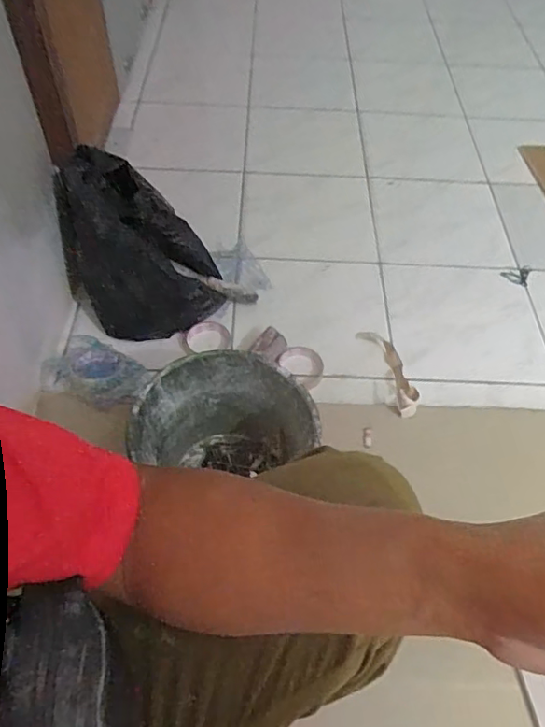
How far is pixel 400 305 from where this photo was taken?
3.716 feet

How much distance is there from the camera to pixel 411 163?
1460 millimetres

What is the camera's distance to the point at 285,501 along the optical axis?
1.064ft

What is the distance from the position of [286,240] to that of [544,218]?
651 mm

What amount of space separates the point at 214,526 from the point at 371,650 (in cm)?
14.7

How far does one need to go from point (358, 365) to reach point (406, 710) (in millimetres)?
543

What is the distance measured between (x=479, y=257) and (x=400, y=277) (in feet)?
0.624

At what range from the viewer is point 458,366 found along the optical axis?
3.430ft

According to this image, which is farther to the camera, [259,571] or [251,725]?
[251,725]

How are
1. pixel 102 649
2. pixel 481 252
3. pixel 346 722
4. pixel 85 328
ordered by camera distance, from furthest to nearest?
pixel 481 252, pixel 85 328, pixel 346 722, pixel 102 649

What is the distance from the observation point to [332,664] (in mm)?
371

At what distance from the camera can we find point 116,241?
964mm

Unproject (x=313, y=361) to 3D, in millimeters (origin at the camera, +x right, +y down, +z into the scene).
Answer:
(74, -4, 1034)

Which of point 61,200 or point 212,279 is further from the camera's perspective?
point 212,279

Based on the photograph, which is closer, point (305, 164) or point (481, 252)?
point (481, 252)

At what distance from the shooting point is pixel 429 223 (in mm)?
1292

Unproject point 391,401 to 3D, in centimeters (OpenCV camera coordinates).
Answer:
(21.0, 6.7, 99.5)

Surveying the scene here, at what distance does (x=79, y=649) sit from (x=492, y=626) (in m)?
0.226

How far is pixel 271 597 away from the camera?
29.6 cm

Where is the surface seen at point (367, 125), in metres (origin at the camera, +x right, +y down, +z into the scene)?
(0.258, -0.647, 1.539)

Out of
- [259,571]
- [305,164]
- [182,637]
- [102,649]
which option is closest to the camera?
[259,571]

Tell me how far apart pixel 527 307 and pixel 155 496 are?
102.1 centimetres

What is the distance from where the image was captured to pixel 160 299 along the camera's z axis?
1.024 m
